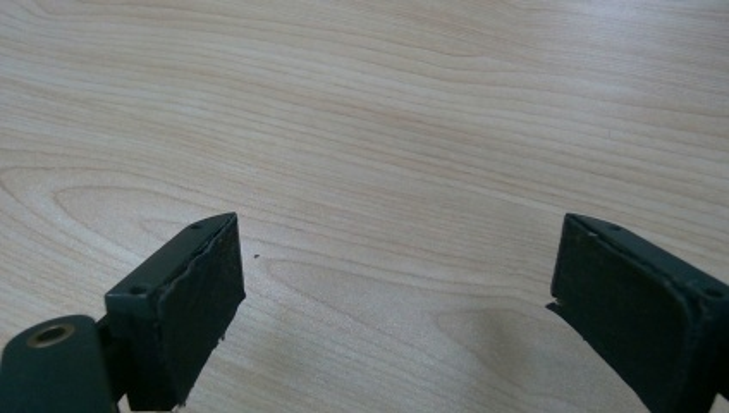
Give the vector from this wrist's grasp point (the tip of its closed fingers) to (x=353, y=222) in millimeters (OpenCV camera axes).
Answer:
(-13, -1, 22)

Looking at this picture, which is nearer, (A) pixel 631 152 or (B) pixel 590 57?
(A) pixel 631 152

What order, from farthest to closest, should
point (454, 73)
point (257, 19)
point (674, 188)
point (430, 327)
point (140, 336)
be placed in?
point (257, 19) > point (454, 73) > point (674, 188) > point (430, 327) > point (140, 336)

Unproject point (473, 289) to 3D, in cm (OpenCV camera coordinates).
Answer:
(3.6, 2.7, 12.2)

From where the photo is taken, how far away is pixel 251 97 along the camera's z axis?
0.17 metres

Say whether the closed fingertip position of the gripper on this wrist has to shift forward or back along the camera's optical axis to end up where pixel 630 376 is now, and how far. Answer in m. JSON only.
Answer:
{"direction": "back", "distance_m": 0.042}

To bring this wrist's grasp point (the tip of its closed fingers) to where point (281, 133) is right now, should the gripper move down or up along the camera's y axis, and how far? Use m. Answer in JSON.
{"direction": "up", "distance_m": 0.037}

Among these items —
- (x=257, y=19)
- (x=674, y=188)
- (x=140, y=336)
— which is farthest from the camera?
(x=257, y=19)

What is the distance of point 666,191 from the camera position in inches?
5.56

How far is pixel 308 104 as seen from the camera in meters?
0.16

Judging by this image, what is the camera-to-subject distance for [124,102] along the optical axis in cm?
16.5

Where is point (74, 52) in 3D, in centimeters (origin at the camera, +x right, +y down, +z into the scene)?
(-14.2, -7.5, 18.2)

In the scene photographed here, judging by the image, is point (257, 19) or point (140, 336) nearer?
point (140, 336)

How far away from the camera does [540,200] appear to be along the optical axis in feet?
0.46

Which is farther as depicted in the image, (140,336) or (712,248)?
(712,248)

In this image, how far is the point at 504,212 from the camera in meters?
0.14

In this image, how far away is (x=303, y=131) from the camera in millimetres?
156

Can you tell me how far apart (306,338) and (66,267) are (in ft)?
0.28

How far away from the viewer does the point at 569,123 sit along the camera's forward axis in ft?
0.52

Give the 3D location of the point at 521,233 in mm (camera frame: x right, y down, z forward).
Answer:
(56, 10, 132)

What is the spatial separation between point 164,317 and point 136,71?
159mm

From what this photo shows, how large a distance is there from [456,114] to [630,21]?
0.12 m

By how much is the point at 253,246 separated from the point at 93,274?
0.05 m

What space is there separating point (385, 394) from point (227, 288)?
0.06 m

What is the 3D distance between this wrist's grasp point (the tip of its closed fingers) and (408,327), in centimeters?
3.2

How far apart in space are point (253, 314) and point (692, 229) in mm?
155

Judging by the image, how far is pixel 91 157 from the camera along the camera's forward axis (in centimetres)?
14.9
